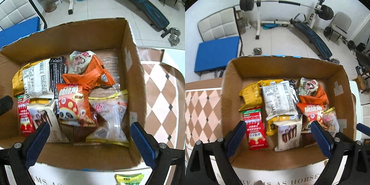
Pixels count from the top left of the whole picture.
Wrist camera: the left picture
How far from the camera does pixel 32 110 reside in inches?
7.78

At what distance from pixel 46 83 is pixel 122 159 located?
0.680 feet

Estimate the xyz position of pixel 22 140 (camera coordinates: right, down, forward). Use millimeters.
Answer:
(-186, 128, 222)

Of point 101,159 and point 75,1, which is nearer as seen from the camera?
point 101,159

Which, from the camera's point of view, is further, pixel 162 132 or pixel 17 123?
pixel 17 123

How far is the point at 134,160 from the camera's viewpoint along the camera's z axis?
134 mm

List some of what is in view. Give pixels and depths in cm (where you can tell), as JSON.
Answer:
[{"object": "white barcode packet", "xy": [36, 79], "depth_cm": 21.5}, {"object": "open cardboard box", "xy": [132, 72], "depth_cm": 18.0}, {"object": "clear yellow-trimmed bag", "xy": [110, 114]}, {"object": "green candy packet", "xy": [127, 184]}]

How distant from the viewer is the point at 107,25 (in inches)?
6.97

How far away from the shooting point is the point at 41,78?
216 millimetres

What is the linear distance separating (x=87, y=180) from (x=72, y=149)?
5.20 inches

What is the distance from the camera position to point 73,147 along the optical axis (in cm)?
21.1

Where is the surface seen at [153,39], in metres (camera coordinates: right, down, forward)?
(0.706, -0.605, 0.987)

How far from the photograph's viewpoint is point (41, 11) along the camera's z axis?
115.4 centimetres

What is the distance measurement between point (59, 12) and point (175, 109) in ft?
5.804

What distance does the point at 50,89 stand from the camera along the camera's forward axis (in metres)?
0.220

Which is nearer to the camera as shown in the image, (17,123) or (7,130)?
(7,130)

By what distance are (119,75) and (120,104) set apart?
7.9 cm

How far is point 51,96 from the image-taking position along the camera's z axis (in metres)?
0.215
